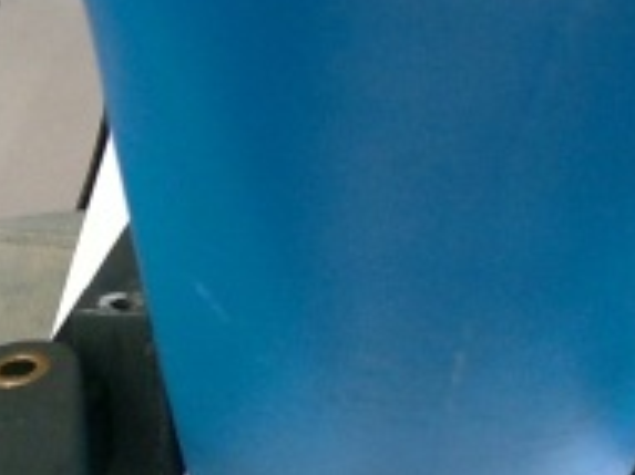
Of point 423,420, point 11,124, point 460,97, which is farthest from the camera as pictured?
point 11,124

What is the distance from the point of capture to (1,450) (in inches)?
2.40

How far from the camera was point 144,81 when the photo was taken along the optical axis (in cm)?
4.6

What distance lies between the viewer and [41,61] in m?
1.476

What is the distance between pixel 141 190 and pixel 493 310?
0.028 metres

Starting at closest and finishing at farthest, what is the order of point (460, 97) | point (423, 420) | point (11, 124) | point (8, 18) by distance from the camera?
1. point (460, 97)
2. point (423, 420)
3. point (11, 124)
4. point (8, 18)

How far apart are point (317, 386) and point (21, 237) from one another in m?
0.379

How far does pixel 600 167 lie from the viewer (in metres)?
0.045

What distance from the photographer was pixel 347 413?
0.062 metres

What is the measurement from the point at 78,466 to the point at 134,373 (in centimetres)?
2.0

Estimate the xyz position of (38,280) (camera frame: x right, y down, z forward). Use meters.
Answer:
(-0.149, 0.023, 0.385)

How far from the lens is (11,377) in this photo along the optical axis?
0.238 ft

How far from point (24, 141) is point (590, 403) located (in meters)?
1.380

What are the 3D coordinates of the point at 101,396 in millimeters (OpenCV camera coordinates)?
(-23, 17, 79)

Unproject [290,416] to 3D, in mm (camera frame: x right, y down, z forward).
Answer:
(-2, 16, 65)

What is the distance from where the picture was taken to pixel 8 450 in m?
0.061

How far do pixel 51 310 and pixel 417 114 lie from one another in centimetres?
36.9

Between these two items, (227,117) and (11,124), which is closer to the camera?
(227,117)

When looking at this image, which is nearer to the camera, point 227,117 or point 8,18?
point 227,117

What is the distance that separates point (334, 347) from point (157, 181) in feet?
0.061

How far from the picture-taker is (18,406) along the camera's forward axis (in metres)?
0.066

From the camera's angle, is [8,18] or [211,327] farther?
[8,18]

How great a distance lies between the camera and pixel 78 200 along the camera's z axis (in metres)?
1.219
